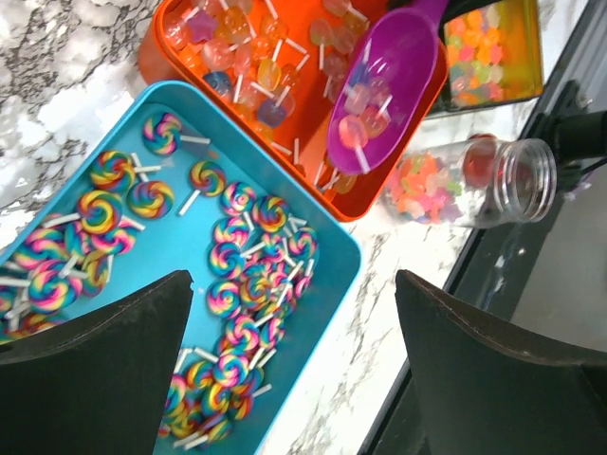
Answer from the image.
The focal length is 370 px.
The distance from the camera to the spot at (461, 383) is 0.086 metres.
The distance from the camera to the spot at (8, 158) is 0.207 metres.
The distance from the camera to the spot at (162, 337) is 0.120 metres.
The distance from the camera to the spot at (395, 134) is 0.263 metres.
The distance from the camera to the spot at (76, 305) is 0.226 metres.
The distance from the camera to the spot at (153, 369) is 0.113 metres.
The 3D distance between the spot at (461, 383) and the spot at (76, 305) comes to 0.226 metres.
